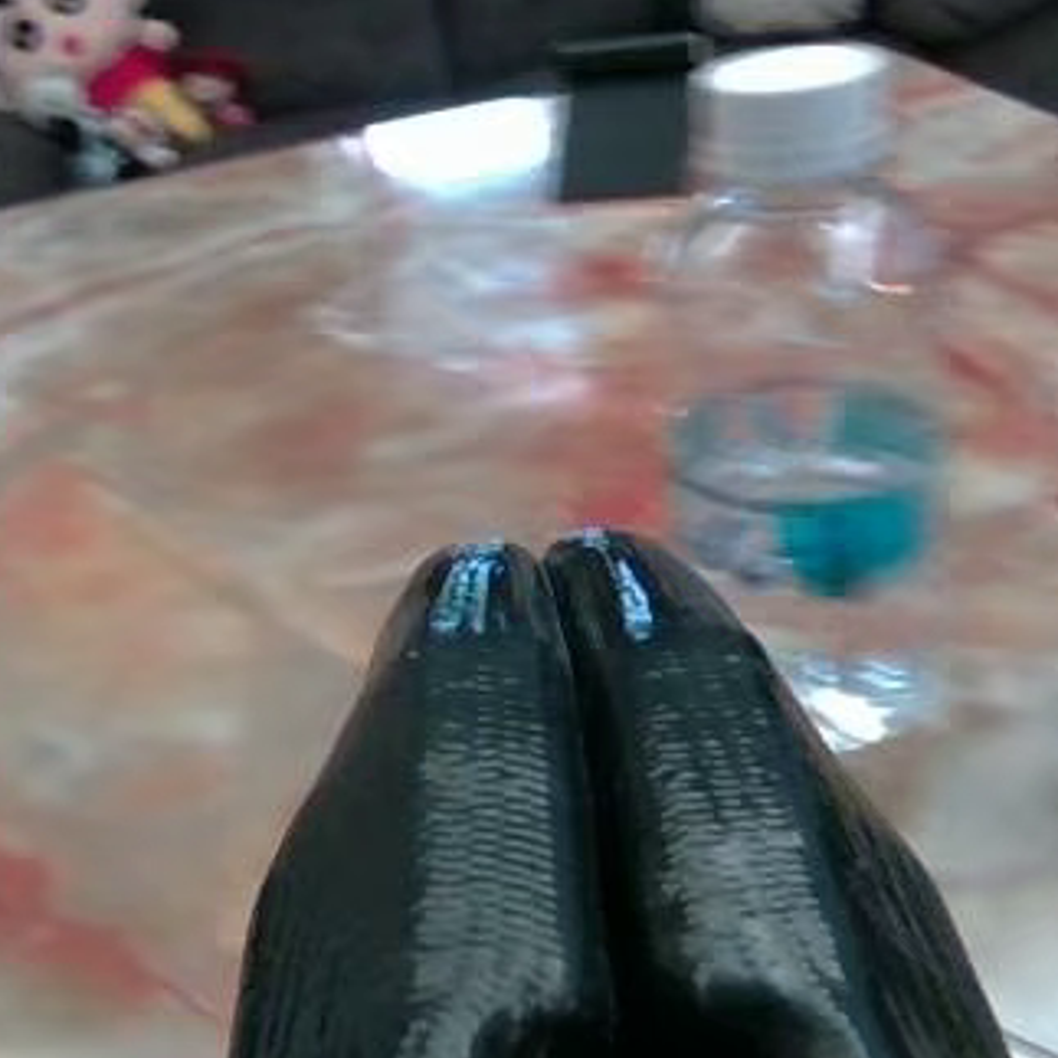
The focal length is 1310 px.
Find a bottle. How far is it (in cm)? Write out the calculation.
Pixel: (800, 424)
Edges: (674, 400), (936, 396)
Apparent size = √((936 - 674)² + (400 - 396)²) = 262 px
Real size ≈ 4.8 cm
Depth = focal length · real size / apparent size = 1310 · 4.8 / 262 = 24.0 cm
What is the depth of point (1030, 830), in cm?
24.3
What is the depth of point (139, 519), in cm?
41.8
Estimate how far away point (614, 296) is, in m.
0.509
